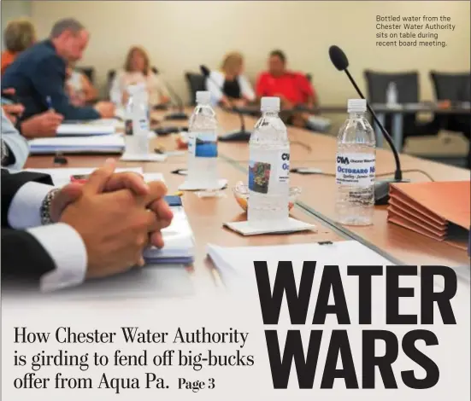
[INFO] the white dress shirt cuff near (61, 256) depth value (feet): 4.5
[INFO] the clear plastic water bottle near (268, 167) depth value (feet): 5.4
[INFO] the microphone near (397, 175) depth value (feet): 6.6
